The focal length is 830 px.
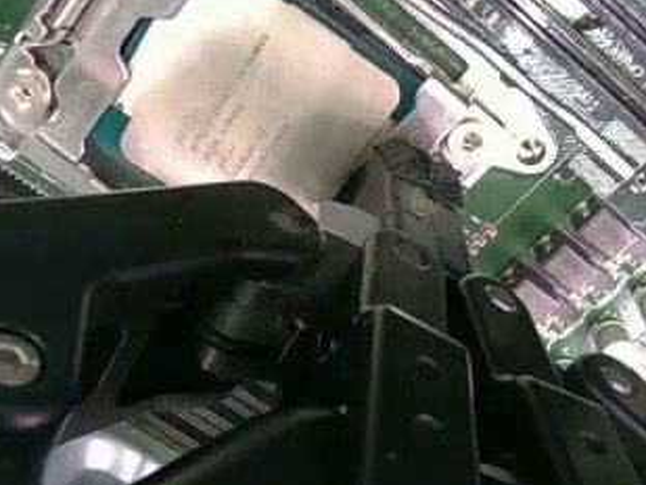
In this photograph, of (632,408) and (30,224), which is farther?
(632,408)

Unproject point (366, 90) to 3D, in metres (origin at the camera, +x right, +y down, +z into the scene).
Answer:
(0.008, -0.027, 0.149)

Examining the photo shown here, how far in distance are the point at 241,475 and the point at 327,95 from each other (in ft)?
0.291

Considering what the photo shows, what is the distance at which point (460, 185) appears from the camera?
0.515ft

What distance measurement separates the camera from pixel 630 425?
0.352 feet

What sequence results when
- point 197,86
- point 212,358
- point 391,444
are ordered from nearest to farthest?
point 391,444 → point 212,358 → point 197,86

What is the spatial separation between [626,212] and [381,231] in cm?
6.7

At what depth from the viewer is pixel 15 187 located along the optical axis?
17.1cm

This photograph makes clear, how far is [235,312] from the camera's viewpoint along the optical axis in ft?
0.344

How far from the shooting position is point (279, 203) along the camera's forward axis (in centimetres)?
11.4

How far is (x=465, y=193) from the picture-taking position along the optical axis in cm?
16.4

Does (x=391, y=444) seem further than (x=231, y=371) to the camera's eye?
No

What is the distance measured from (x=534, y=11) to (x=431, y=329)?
73mm

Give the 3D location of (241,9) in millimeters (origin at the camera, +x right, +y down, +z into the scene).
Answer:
(-14, -40, 143)

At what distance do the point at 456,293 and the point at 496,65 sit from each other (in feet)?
0.164

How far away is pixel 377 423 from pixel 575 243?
0.327ft

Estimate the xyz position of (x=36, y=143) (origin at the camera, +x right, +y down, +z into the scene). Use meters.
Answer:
(-0.055, -0.019, 0.162)

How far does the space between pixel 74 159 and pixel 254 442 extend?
98mm

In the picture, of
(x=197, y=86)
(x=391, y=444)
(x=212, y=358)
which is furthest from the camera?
(x=197, y=86)

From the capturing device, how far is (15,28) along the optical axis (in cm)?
15.6

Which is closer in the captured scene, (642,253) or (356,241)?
(356,241)

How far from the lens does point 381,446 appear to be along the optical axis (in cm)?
7.6

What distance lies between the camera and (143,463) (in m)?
0.205
